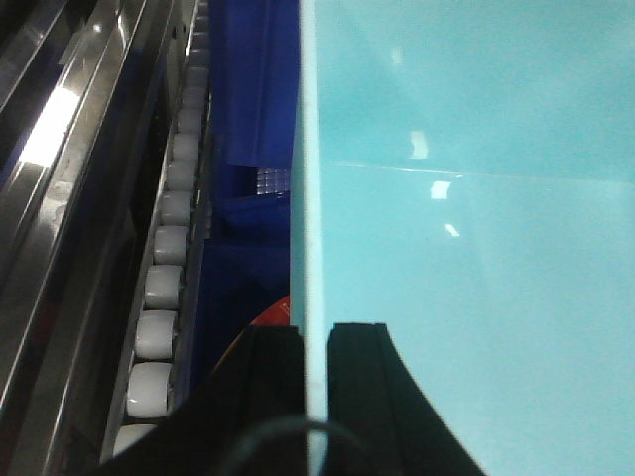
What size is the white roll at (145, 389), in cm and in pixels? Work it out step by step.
Physical span ~ 2.5 cm
Endpoints: (128, 388), (167, 391)
Span in pixels = sqrt((167 - 128)**2 + (391 - 388)**2) = 39 px
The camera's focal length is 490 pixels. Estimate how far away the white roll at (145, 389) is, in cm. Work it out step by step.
Depth = focal length * physical span / span in pixels = 490 * 2.5 / 39 = 31.4 cm
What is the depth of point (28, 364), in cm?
30.2
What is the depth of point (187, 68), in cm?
55.1
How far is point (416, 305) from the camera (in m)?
0.221
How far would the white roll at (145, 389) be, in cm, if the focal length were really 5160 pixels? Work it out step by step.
Depth = focal length * physical span / span in pixels = 5160 * 2.5 / 39 = 330.8 cm
